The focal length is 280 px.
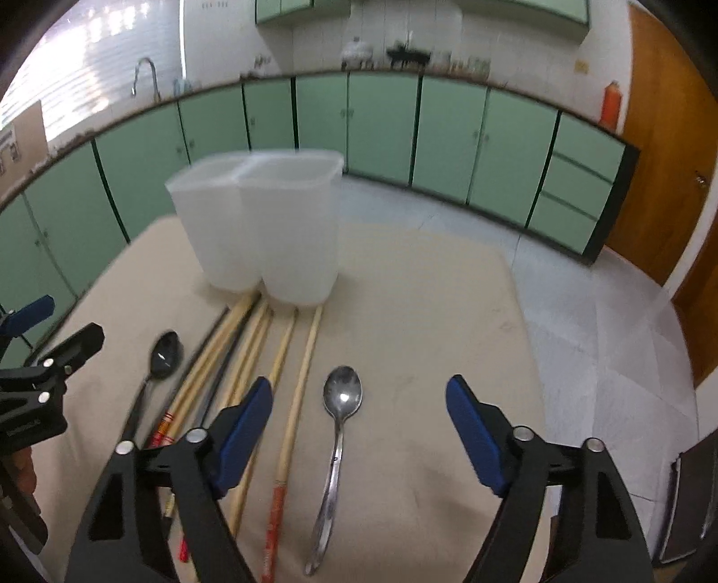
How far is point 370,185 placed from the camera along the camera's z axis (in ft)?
5.480

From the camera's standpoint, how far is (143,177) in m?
0.960

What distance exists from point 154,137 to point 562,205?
82.62 inches

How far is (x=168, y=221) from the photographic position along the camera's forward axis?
1.250ft

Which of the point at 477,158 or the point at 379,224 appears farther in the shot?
the point at 477,158

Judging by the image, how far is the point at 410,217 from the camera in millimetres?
1375

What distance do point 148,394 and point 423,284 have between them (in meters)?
0.281

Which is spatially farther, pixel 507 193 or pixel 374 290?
pixel 507 193

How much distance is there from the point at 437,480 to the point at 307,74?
6.816 feet

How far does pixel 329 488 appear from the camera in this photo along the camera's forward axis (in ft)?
0.471

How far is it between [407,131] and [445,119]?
0.802ft

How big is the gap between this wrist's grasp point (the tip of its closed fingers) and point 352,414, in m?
0.063

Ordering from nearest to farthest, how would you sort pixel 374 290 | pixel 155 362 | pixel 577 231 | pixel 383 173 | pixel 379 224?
pixel 155 362
pixel 374 290
pixel 379 224
pixel 577 231
pixel 383 173

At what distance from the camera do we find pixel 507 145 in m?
1.059

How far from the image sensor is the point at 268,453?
157 mm

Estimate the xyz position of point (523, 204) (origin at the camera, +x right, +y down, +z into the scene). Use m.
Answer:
(0.879, -0.541, 1.215)

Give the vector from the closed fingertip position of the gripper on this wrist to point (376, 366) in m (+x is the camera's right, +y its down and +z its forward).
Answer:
(0.012, 0.010, 0.078)

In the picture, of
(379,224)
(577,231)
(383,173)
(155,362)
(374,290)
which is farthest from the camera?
(383,173)

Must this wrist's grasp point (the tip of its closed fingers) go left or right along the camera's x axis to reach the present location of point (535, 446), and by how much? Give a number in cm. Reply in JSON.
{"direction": "right", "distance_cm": 5.0}

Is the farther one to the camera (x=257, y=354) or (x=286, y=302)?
(x=286, y=302)

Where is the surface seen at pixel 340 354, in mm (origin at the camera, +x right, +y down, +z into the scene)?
(-14, 38, 215)

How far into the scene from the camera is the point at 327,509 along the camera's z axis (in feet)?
0.438

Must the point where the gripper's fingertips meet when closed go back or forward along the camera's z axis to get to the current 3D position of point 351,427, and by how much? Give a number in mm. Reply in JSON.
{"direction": "forward", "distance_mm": 44}

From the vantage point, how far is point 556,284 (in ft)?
3.466

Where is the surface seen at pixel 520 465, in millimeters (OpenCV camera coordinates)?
(43, 43, 56)

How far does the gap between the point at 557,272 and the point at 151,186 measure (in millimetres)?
2119

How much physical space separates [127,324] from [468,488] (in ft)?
1.162
